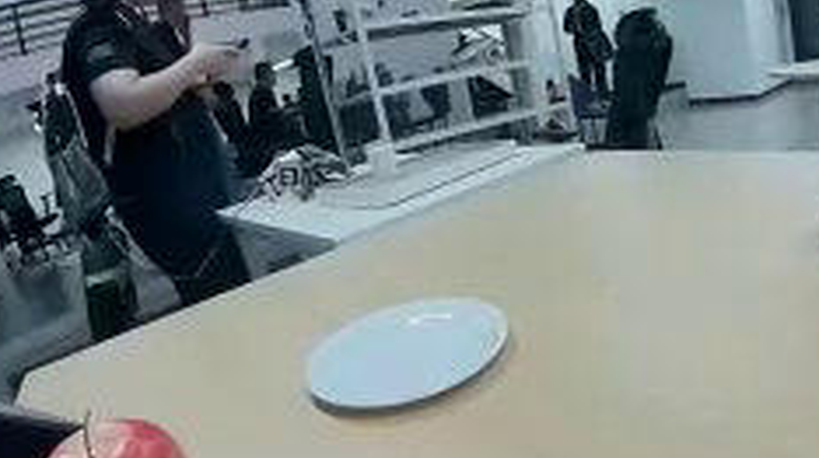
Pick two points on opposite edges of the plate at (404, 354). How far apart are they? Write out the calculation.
True size ≈ 15.0 cm
Opposite edges: (306, 379), (506, 329)
Size in the image = sqrt((506 - 306)^2 + (379 - 329)^2) = 206 px
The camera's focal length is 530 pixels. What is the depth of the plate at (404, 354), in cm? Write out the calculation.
Distance from the camera = focal length * true size / size in the image = 530 * 15.0 / 206 = 38.6 cm
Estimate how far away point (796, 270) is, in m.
0.38
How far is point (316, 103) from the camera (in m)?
3.68
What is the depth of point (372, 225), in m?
0.80
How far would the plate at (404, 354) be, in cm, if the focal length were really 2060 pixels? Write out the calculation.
Distance from the camera = focal length * true size / size in the image = 2060 * 15.0 / 206 = 150.0 cm
